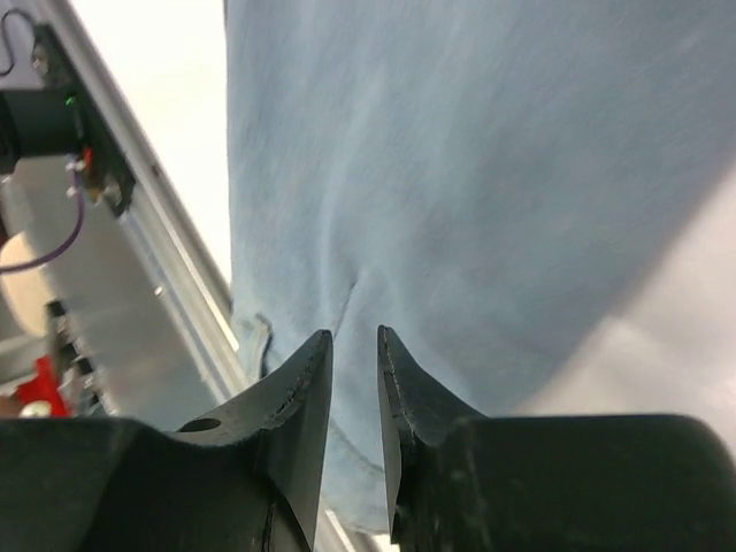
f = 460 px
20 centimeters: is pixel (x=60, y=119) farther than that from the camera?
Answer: Yep
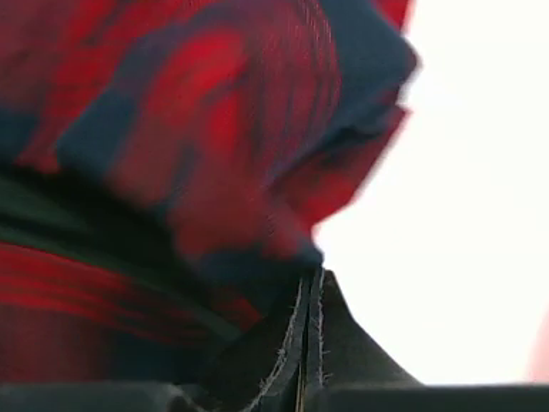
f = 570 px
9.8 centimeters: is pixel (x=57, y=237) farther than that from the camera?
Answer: Yep
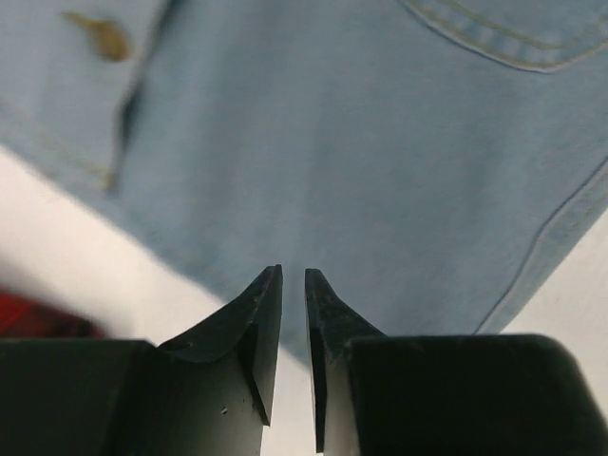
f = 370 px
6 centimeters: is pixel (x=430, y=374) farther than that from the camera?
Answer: Nope
